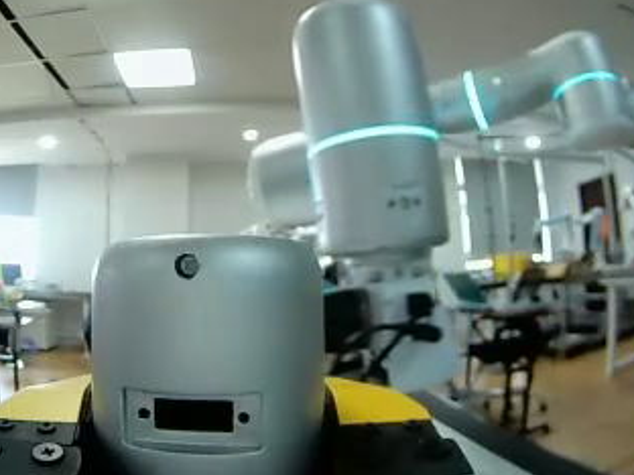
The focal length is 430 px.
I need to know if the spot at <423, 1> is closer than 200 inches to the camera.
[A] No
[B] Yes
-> B
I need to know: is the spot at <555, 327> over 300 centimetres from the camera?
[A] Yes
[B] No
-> A
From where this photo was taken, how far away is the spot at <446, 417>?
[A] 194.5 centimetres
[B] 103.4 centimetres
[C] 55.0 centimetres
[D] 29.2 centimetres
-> C
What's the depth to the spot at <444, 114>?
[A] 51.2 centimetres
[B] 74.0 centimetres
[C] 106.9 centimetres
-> B
